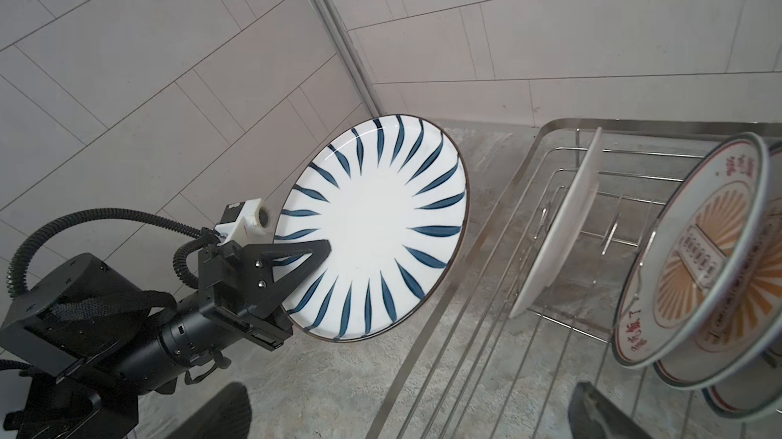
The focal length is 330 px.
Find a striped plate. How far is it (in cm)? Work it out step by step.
Location: (380, 227)
Edge pixels: (295, 322), (445, 134)
Size in pixels = √((445 − 295)² + (322 − 134)²) = 241 px
True size ≈ 20.6 cm
Depth = focal length × true size ÷ size in pixels = 330 × 20.6 ÷ 241 = 28.2 cm
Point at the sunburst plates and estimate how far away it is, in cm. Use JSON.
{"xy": [696, 248], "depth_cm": 25.2}
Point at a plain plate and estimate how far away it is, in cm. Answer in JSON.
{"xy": [565, 222], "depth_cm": 24.0}
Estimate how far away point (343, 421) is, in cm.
38.2
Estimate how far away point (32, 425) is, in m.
0.238
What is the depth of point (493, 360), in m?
0.358
